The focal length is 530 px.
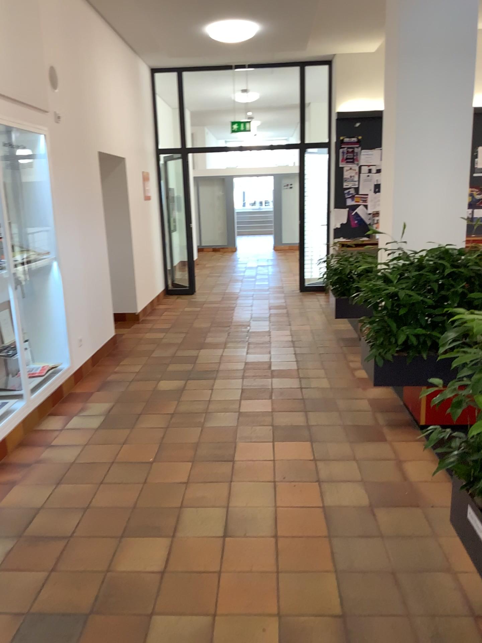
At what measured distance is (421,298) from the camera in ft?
11.3

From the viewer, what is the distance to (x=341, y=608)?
2.12m

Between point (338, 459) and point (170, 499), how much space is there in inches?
41.8

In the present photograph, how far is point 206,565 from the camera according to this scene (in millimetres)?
2391

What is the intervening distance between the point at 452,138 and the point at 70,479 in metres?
3.69

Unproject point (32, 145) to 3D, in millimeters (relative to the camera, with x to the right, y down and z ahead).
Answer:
(-1663, -1353, 4281)

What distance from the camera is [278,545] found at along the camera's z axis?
251 centimetres

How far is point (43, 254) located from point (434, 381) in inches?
128

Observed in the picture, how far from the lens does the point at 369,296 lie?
12.1 ft

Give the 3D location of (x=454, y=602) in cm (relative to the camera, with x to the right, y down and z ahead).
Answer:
(85, 115, 213)

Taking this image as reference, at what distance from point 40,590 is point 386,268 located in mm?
2748

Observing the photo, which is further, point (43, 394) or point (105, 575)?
point (43, 394)

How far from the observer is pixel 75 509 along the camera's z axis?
283 centimetres

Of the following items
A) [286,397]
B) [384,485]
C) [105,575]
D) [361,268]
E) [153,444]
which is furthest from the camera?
[286,397]

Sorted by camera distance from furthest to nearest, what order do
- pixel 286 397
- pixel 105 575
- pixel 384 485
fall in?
pixel 286 397 → pixel 384 485 → pixel 105 575

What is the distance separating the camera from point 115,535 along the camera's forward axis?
2619mm

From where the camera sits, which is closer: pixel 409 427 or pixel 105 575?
pixel 105 575

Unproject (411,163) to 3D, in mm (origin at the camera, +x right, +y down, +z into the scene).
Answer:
(1359, -1196, 4223)

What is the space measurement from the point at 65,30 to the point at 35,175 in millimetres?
1389

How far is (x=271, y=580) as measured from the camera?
7.49ft

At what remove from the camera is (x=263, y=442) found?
3.55m

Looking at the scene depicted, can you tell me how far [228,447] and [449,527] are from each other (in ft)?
4.70

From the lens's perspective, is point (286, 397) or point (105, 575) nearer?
point (105, 575)
